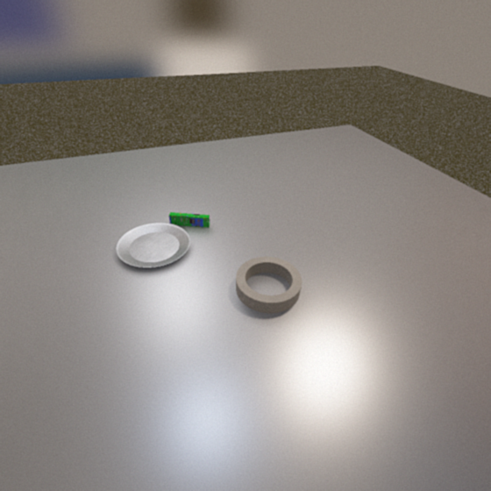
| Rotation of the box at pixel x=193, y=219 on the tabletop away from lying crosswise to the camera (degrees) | 5 deg |
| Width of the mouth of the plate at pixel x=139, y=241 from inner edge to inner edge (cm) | 13.0 cm |
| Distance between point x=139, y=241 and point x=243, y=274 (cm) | 22.4 cm |
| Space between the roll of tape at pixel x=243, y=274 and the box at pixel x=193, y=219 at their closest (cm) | 14.7 cm |
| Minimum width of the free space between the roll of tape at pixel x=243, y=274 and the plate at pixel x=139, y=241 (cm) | 11.0 cm |
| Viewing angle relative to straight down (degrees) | 52 deg |
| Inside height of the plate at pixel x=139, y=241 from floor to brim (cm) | 0.7 cm |
